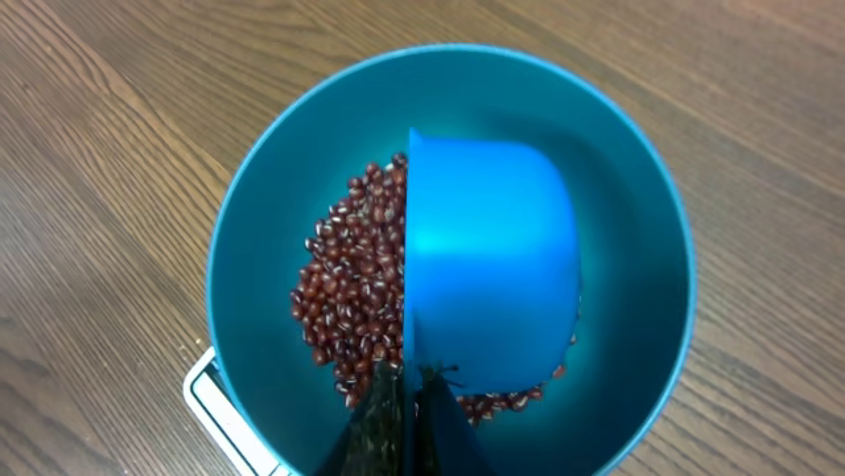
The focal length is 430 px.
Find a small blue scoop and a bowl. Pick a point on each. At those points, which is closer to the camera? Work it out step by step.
Small blue scoop: pixel (491, 238), depth: about 10.5 cm
Bowl: pixel (470, 91), depth: about 18.2 cm
Compare the depths: 10.5 < 18.2
Closer to the camera: small blue scoop
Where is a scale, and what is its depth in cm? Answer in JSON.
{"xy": [247, 454], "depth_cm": 22.3}
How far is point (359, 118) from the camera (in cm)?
18.9
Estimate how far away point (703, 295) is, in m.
0.227
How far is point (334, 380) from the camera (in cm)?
18.7
